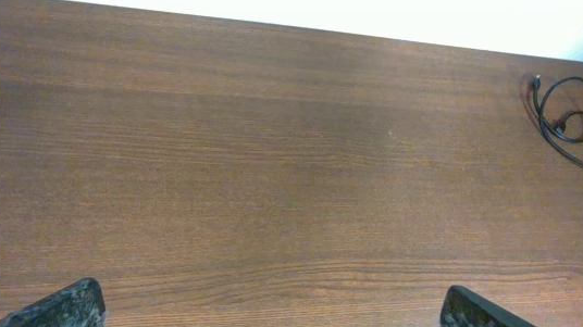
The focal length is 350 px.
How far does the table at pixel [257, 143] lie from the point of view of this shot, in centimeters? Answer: ~47.6 centimeters.
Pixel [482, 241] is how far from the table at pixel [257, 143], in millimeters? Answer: ~343 millimeters.
